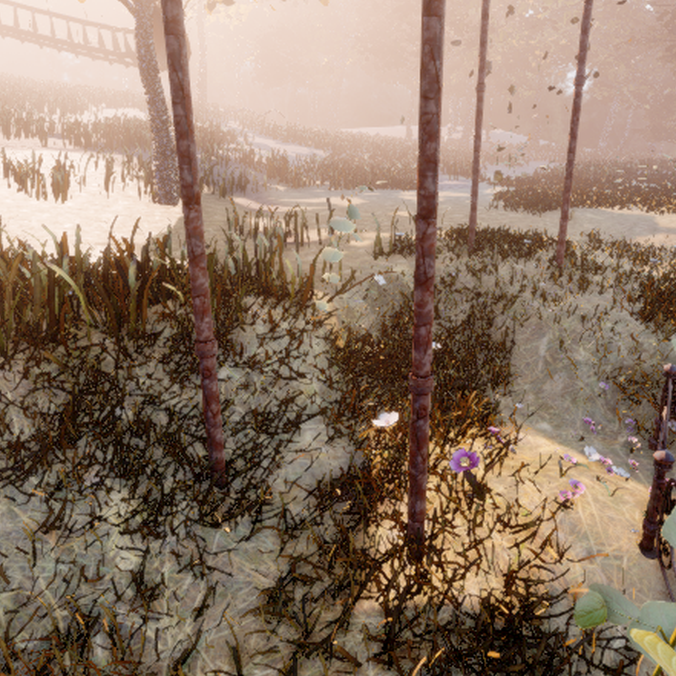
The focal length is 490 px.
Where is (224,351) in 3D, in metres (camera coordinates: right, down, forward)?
(-1.41, 0.13, 6.45)

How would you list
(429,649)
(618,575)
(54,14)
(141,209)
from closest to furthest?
(429,649) → (618,575) → (141,209) → (54,14)

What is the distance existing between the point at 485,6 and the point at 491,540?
998cm

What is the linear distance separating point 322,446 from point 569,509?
2.82 metres

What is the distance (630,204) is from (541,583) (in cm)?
2021

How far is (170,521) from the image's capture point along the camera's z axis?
4809mm

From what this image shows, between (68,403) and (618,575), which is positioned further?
(68,403)

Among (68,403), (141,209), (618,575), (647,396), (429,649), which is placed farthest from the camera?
(141,209)

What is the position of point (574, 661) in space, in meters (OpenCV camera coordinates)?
(1.67, 2.24, 3.59)

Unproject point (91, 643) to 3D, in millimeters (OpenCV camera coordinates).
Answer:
(-1752, 2163, 4002)

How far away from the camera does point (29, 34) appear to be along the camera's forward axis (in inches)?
1101

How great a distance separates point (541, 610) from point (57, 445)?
4.71 meters

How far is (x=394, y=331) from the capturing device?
9422mm

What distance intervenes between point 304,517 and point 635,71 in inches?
3289

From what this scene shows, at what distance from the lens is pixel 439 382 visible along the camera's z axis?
7.99 m

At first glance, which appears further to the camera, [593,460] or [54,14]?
[54,14]

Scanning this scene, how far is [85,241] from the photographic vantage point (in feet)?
41.0

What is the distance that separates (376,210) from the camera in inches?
716

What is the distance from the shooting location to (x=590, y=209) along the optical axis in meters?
18.4

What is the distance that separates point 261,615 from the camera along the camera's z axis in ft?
14.0

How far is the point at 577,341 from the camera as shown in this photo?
301 inches

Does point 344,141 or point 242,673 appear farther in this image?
point 344,141

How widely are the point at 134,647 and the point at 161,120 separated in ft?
51.8
